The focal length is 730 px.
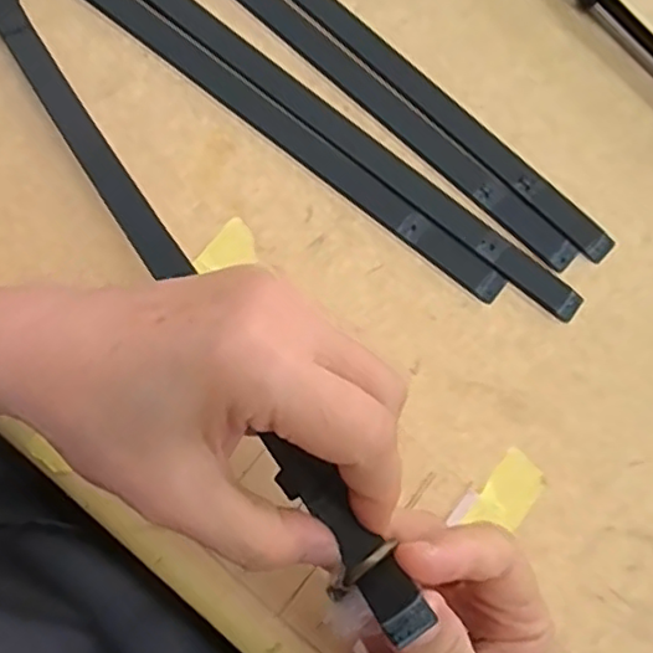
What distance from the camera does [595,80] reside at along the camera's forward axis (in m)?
0.40

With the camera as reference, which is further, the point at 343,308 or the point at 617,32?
the point at 617,32

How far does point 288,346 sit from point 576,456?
0.705 feet

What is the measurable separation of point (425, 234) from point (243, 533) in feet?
0.67

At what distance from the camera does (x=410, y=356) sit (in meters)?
0.36

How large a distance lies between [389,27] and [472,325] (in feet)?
0.54

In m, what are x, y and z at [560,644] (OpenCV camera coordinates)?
(0.107, 0.147, 0.344)

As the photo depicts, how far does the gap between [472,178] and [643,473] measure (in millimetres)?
168

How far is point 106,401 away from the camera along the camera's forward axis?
0.687ft

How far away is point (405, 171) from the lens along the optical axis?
1.246 feet

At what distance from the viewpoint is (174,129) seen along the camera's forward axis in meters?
0.37

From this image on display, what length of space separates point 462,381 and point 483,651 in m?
0.13

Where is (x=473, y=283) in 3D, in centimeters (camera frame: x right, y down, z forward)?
(7.2, -2.1, 37.0)

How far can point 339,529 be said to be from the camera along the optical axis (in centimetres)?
24.0

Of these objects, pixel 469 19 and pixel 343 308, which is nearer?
pixel 343 308

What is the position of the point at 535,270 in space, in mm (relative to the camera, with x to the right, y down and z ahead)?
(103, -28, 375)

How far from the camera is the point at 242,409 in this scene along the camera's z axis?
0.655 feet

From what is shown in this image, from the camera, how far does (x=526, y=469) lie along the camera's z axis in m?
0.36

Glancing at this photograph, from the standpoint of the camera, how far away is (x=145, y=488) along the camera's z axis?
8.31 inches

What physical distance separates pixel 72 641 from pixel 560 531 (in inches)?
9.18
